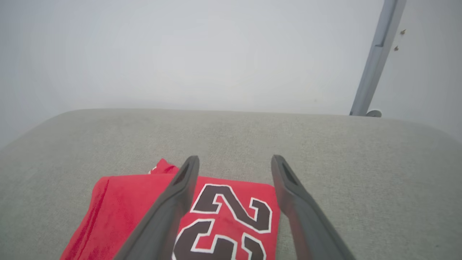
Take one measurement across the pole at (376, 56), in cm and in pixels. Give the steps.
Real size ≈ 4.9 cm
Edges: (368, 54), (386, 60)
Size in the image = √((386 - 368)² + (60 - 54)²) = 19 px
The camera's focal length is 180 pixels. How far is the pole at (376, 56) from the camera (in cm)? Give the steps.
Distance = focal length × real size / size in the image = 180 × 4.9 / 19 = 46.4 cm
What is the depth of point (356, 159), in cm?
26.8
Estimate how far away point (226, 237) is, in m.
0.15
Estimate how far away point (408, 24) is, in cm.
38.7
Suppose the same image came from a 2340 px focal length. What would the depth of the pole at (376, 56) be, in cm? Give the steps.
Distance = focal length × real size / size in the image = 2340 × 4.9 / 19 = 603.5 cm
